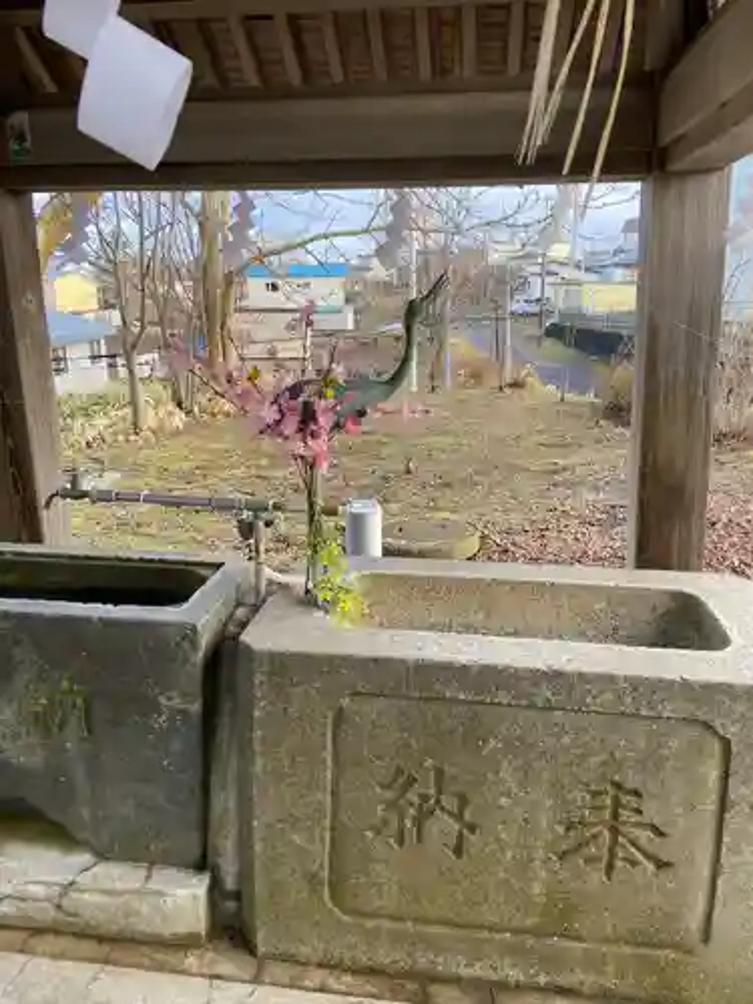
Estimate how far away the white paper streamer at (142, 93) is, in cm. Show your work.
Opposite edges: (161, 42), (102, 144)
Real size ≈ 19.1 cm
Size in pixels = √((161 - 102)² + (144 - 42)²) = 118 px
Focal length ≈ 810 px
Depth = focal length × real size / size in pixels = 810 × 19.1 / 118 = 131.1 cm
